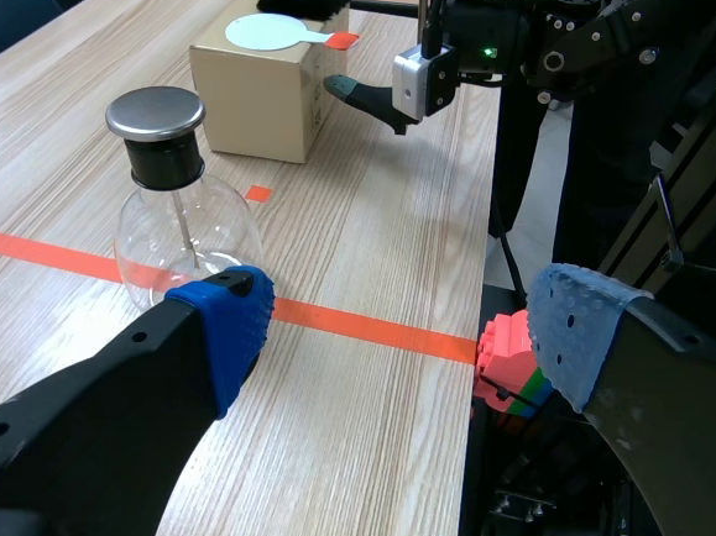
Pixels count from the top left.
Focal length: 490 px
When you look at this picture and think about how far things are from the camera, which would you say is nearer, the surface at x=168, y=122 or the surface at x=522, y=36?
surface at x=168, y=122
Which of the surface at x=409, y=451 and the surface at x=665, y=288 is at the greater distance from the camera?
surface at x=409, y=451
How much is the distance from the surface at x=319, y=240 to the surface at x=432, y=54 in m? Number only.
0.166
